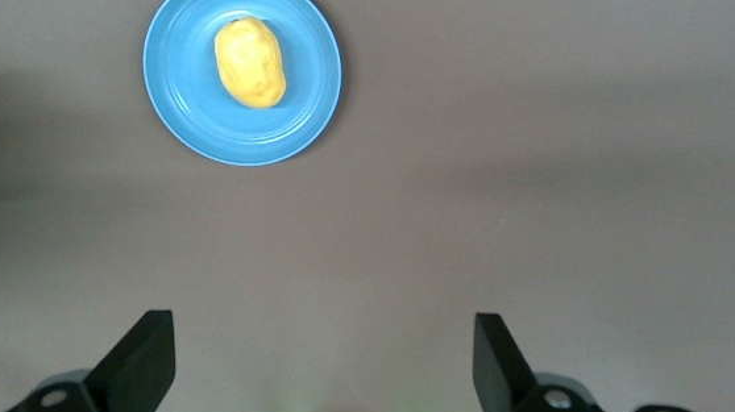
If the goal is to get the yellow potato farther from the photo's vertical midline, should I tap its left or right side?
=> right
Which way should the gripper move sideways to bump into the yellow potato, right or left, from the camera's view?
=> left
